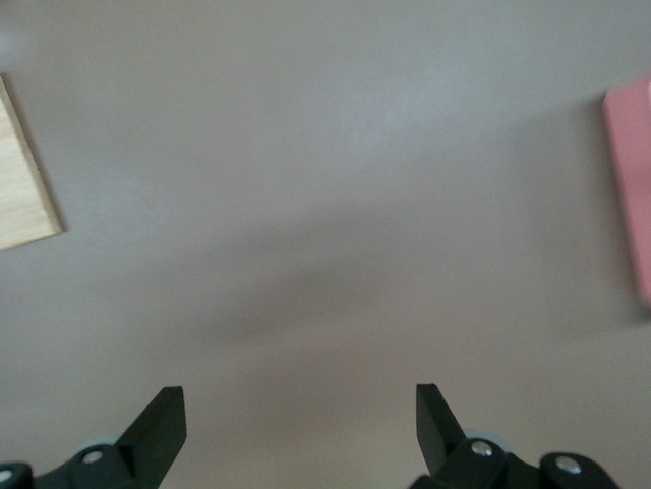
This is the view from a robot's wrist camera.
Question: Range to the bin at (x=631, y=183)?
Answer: 50.1 cm.

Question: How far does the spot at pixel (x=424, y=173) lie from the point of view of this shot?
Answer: 54.5 cm.

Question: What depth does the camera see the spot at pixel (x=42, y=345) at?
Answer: 64.7 cm.

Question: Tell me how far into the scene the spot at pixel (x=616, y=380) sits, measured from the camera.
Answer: 58.8 cm.

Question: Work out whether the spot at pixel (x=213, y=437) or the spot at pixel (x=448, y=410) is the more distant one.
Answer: The spot at pixel (x=213, y=437).

